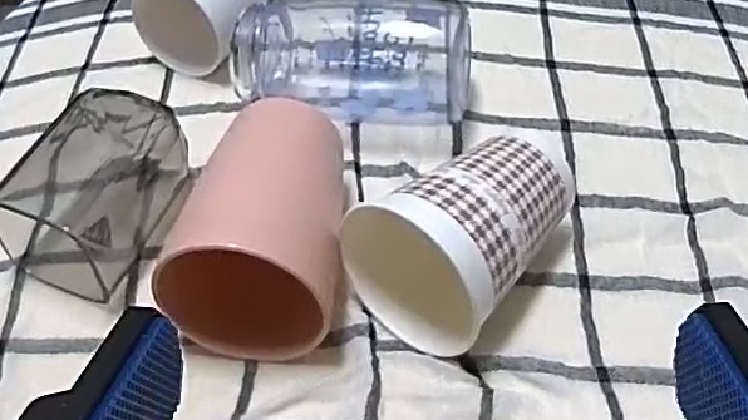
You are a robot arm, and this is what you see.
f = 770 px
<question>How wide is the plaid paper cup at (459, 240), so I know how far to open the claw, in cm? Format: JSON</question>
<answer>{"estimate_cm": 6}</answer>
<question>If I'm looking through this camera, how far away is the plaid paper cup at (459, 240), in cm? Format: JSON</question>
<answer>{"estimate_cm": 29}</answer>
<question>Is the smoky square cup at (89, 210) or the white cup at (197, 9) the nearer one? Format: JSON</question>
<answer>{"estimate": "smoky square cup"}</answer>
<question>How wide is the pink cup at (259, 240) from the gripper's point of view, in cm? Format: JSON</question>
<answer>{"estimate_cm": 7}</answer>
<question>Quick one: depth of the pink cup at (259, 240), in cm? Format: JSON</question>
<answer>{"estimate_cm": 28}</answer>
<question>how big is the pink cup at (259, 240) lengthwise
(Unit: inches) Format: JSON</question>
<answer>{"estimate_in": 5}</answer>
